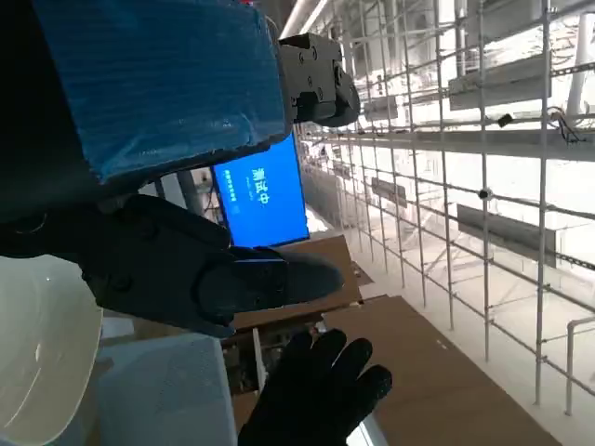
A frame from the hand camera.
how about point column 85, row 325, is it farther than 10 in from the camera yes
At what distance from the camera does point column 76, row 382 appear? 37 cm or so.
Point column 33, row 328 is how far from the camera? It's about 38 cm away.
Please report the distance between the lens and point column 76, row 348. Depth: 40 cm.
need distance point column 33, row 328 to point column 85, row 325 The distance is about 5 cm.
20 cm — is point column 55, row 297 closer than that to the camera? no
